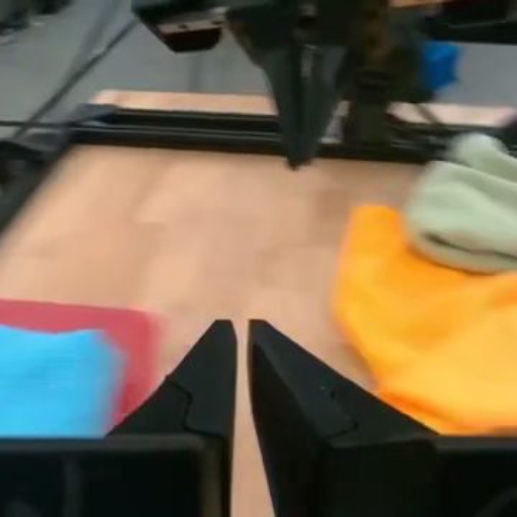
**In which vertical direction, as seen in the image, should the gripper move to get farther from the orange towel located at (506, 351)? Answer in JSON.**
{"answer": "up"}

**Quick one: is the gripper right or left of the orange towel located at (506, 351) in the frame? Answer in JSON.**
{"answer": "left"}

